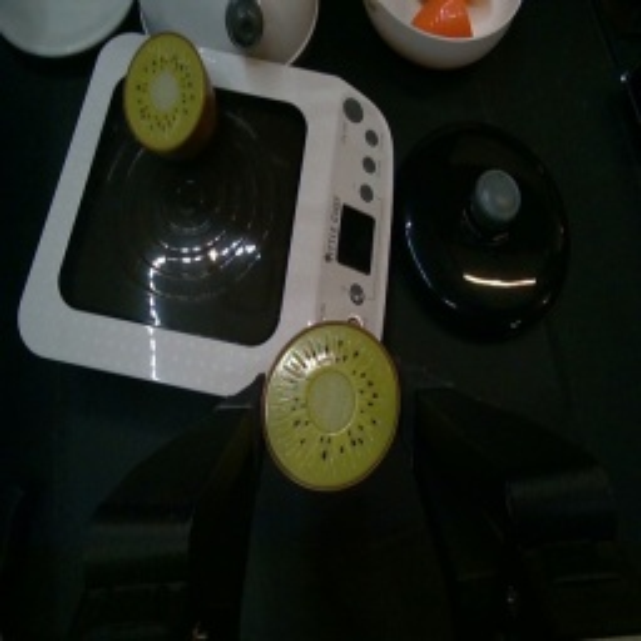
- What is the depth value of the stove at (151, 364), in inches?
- ~7.0 inches
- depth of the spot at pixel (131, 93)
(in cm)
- ~18.5 centimeters
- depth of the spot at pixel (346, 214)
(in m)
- ~0.204 meters
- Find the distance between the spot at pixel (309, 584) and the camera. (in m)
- ~0.189 meters
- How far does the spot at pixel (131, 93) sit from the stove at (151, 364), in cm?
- ~9.7 centimeters
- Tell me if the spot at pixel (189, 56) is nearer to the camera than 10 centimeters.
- nope
